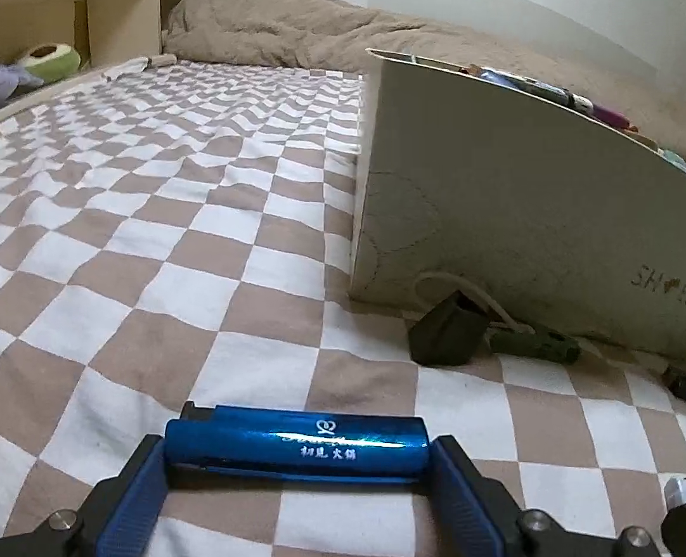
Tell me the distance between point 347,118 and the blue lighter at 296,443. Measure in m. Just the number. 0.497
How far from the camera would you say the blue lighter at 296,443 is (m)? Just the number. 0.100
Which is the closer of the two, point 37,522 or point 508,49? point 37,522
Tell me the distance between the camera and point 286,414. Measure in m. Just the number. 0.109
